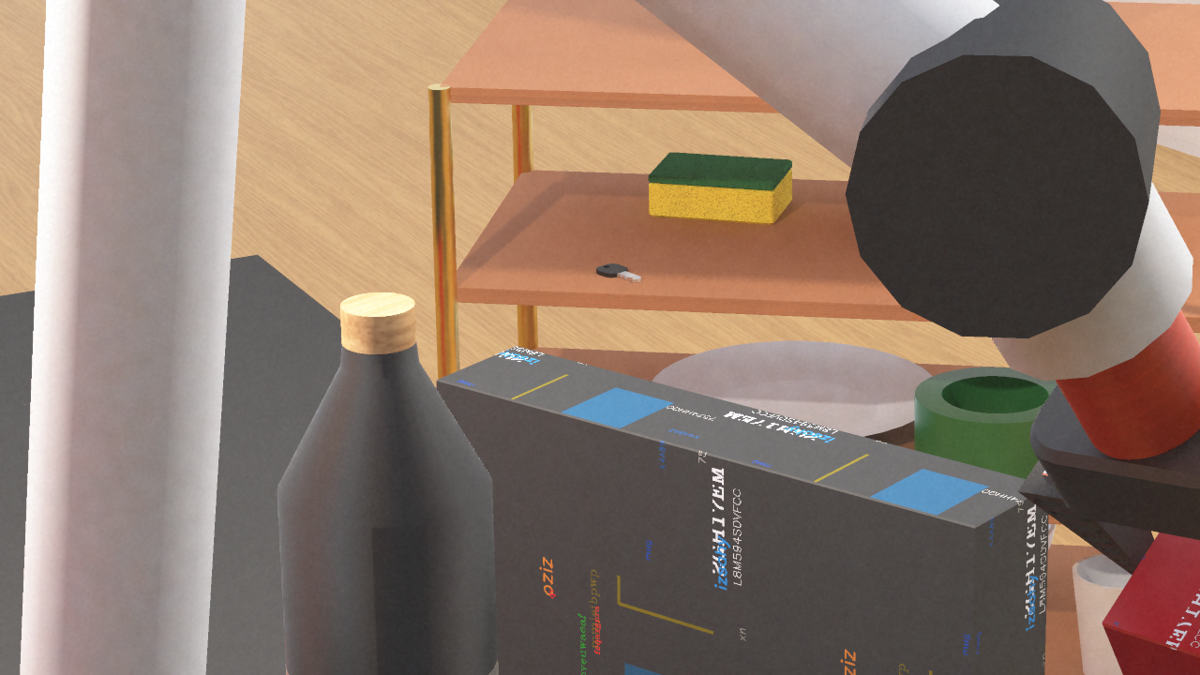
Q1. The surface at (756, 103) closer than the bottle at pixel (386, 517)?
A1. No

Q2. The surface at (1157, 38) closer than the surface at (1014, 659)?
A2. No

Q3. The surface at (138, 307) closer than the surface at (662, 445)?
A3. Yes

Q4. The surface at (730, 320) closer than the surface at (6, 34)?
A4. Yes

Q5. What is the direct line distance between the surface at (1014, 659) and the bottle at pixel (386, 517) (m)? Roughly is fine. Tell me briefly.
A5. I'd say 0.3 meters.

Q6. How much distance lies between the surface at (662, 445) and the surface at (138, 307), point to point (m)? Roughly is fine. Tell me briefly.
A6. I get 0.4 meters.

